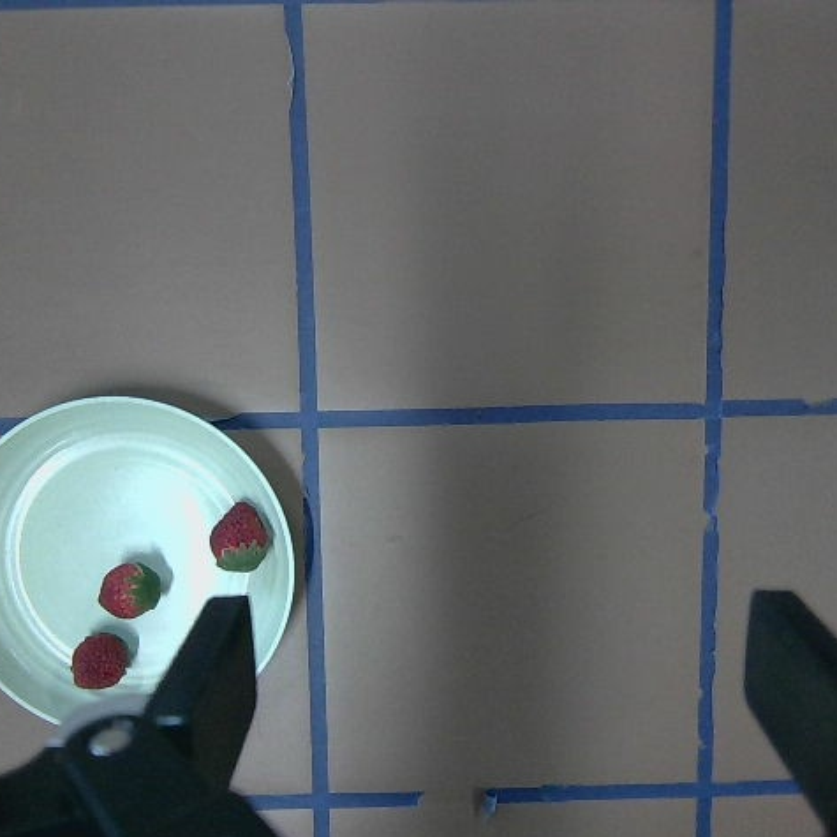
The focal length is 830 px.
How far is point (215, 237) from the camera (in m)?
0.47
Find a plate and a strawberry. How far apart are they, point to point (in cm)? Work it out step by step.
Plate: pixel (20, 529), depth ≈ 47.7 cm
Strawberry: pixel (240, 536), depth ≈ 45.5 cm
Difference across the image ≈ 13.3 cm
Depth difference = 47.7 - 45.5 = 2.2 cm
Straight-line distance = √(difference across the image² + depth difference²) = √(13.3² + 2.2²) = 13.5 cm
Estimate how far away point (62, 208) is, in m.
0.47
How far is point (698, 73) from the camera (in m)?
0.46
